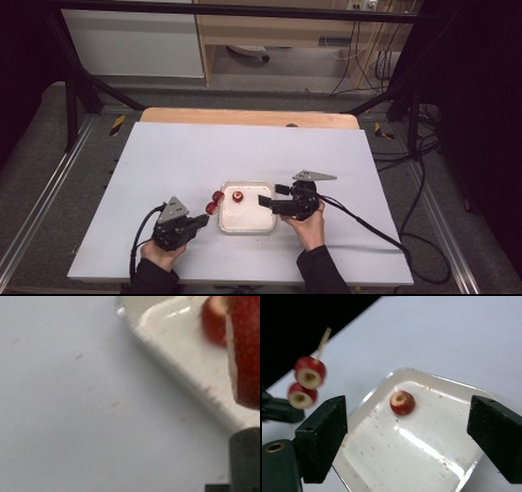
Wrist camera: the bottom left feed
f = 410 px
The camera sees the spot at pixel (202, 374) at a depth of 19.4 cm.
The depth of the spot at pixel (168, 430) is 17.8 cm.
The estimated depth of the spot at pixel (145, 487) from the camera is 16.0 cm.
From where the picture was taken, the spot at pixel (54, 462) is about 17.1 cm away.
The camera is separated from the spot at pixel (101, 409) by 18.8 cm.
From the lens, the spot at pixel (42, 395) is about 19.5 cm away.
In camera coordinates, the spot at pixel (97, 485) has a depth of 16.2 cm.
